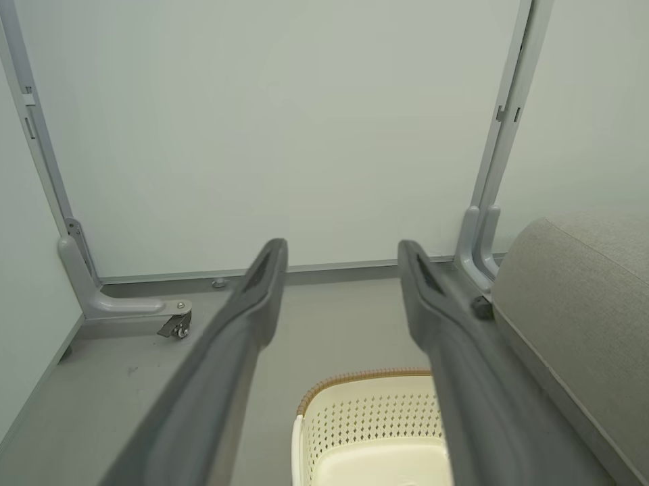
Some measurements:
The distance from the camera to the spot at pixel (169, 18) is 56 centimeters.
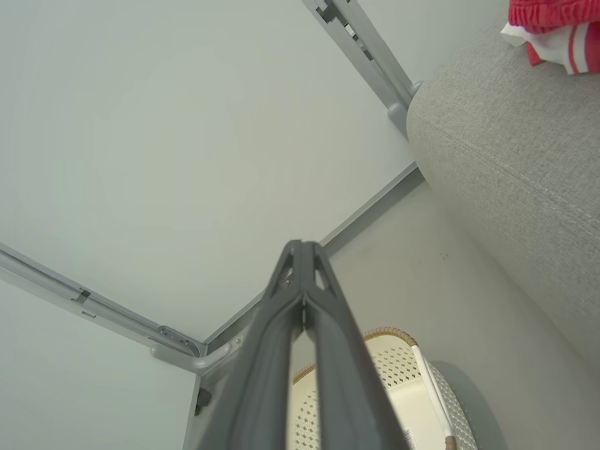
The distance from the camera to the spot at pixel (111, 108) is 66 centimeters.
